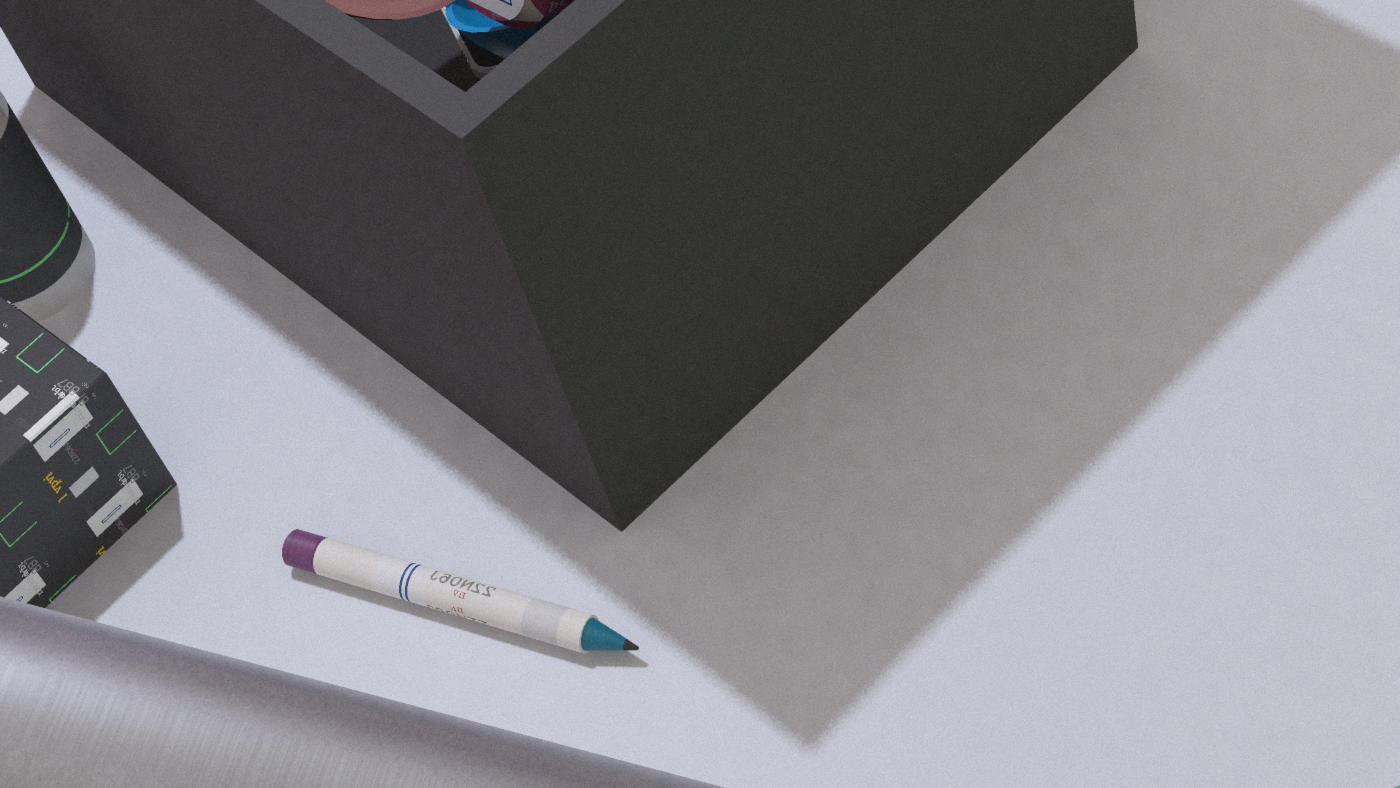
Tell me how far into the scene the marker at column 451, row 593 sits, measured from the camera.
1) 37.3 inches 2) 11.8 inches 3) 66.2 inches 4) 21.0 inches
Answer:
1
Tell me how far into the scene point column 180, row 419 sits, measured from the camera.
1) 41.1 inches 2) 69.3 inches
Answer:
1
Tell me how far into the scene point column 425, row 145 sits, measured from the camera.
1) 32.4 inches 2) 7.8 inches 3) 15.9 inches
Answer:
1
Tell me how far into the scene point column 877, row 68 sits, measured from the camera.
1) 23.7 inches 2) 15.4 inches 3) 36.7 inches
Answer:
3
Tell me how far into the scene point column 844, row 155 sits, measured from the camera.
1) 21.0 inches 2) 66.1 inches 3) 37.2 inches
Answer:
3
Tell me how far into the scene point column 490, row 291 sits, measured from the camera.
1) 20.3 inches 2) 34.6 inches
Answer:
2
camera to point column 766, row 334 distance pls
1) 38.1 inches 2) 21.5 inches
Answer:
1
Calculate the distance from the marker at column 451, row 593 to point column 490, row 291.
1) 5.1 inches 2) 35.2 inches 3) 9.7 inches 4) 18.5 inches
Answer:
1
